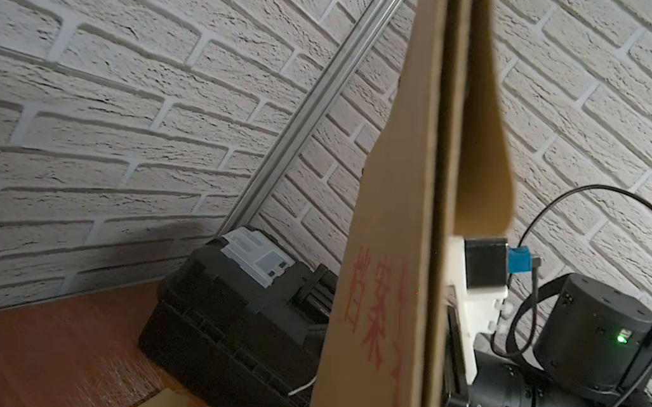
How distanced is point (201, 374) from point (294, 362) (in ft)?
0.447

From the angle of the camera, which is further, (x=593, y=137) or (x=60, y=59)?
(x=593, y=137)

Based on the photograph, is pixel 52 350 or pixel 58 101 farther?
pixel 52 350

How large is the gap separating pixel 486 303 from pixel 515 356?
0.065m

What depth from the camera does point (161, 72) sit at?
56.4 centimetres

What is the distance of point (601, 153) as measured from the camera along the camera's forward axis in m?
0.624

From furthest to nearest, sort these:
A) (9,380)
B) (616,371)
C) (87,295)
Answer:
1. (87,295)
2. (9,380)
3. (616,371)

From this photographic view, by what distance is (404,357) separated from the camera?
3.15 inches

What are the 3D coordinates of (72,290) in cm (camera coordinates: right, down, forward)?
(-35.9, 12.2, 69.3)

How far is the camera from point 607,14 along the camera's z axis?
24.41 inches

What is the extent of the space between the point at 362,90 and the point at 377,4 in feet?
0.448

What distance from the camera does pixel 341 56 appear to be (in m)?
0.792

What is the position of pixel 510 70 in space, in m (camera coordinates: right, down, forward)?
(0.309, -0.207, 0.685)

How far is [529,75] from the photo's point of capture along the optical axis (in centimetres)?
67.1

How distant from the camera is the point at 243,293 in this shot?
594mm

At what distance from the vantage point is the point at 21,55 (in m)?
0.448

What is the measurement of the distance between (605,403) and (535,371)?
0.160 ft

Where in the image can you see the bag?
[382, 309]
